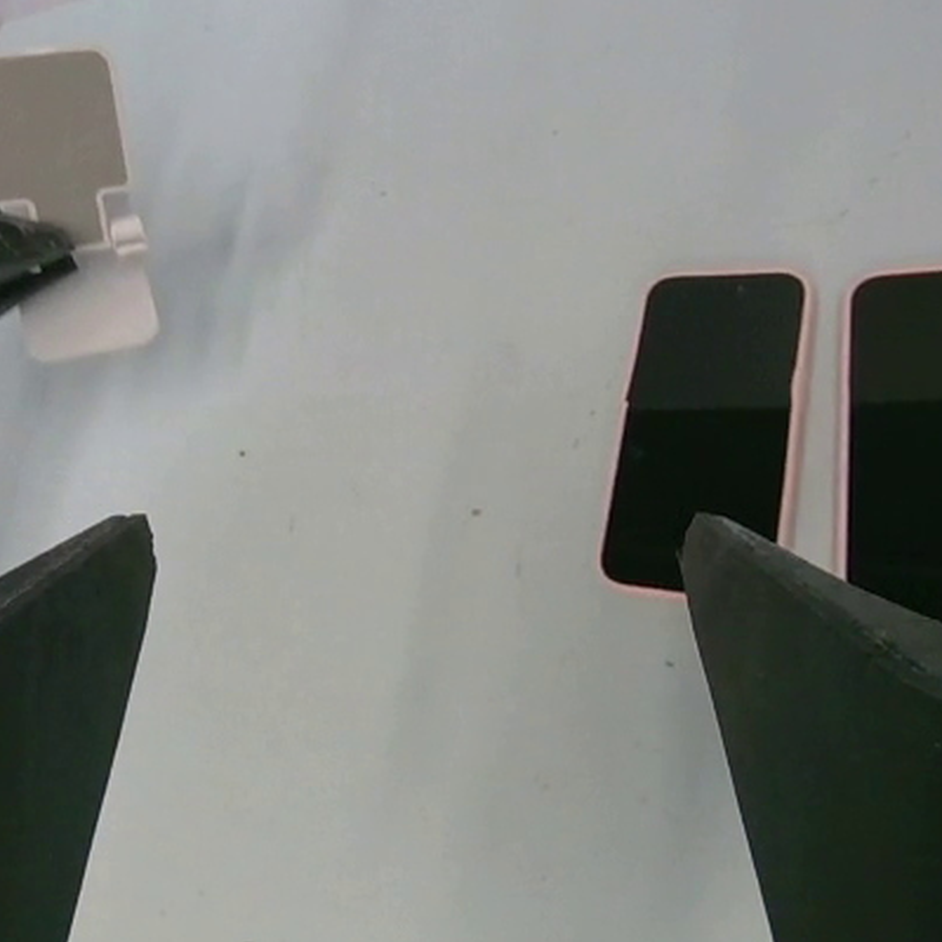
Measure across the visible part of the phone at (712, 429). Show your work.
Real size ≈ 7.2 cm
Edges: (625, 416), (797, 443)
Size in the image = sqrt((797 - 625)^2 + (443 - 416)^2) = 174 px
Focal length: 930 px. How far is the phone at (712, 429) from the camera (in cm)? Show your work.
Depth = focal length * real size / size in the image = 930 * 7.2 / 174 = 38.5 cm
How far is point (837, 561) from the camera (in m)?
0.35
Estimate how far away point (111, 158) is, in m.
0.43
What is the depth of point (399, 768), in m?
0.40
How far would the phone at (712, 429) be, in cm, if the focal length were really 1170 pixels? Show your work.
Depth = focal length * real size / size in the image = 1170 * 7.2 / 174 = 48.4 cm
